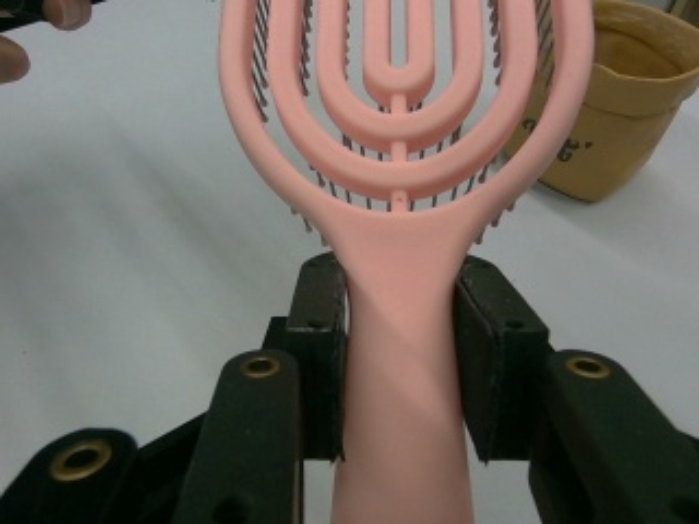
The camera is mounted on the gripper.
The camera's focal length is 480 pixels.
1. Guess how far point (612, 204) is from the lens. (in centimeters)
roughly 26.3cm
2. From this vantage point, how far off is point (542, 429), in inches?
roughly 2.8in
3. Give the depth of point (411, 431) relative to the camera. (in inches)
roughly 3.2in
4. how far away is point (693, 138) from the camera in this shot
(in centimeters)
roughly 29.4cm
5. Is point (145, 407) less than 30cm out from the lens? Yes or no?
yes
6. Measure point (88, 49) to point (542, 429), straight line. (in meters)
roughly 0.452m
